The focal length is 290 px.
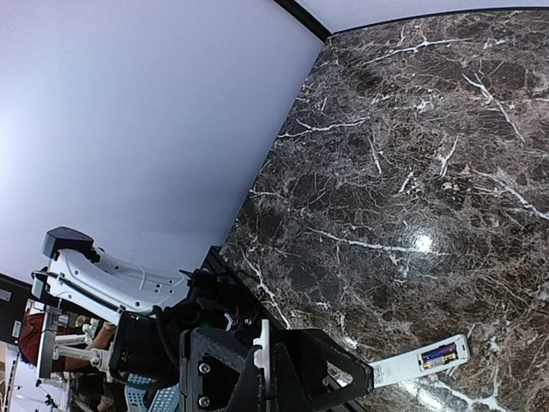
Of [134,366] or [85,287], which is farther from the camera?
[85,287]

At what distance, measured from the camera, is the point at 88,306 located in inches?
11.87

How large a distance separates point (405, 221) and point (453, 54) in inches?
12.78

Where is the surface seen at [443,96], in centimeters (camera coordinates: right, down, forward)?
(29.5, -18.4, 40.6)

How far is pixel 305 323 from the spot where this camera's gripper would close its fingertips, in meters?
0.412

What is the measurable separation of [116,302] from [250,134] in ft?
1.936

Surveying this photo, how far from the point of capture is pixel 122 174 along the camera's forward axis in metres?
0.649

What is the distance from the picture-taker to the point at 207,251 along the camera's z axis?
2.689ft

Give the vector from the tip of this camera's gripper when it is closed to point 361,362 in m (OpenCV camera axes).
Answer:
(0.054, 0.036, 0.051)

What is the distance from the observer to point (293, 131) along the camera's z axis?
2.341ft

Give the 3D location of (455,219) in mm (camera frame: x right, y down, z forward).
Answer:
(252, 17, 338)

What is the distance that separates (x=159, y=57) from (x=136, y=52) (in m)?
0.057

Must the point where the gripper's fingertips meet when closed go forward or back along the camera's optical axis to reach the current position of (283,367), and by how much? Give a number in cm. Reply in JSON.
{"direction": "back", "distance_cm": 1.8}

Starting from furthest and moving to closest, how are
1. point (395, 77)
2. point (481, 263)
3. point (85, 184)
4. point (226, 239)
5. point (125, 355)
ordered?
point (226, 239) → point (85, 184) → point (395, 77) → point (481, 263) → point (125, 355)

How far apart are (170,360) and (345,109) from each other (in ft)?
1.841

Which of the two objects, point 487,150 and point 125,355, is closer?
point 125,355

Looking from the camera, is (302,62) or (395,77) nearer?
(395,77)

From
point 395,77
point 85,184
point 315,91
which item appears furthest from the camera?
point 315,91

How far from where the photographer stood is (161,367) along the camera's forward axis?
0.219 meters

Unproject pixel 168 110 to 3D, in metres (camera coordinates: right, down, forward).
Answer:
(-0.238, -0.234, 0.662)

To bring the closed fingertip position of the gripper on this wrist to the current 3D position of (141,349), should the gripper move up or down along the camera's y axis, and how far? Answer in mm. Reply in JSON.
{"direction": "down", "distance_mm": 70}

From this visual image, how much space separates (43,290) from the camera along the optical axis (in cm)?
29.9

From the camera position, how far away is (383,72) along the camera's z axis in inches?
21.01

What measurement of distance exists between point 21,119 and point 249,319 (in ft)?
2.235

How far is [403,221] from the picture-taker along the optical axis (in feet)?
1.319

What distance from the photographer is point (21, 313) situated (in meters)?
0.631

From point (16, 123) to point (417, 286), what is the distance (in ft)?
2.742
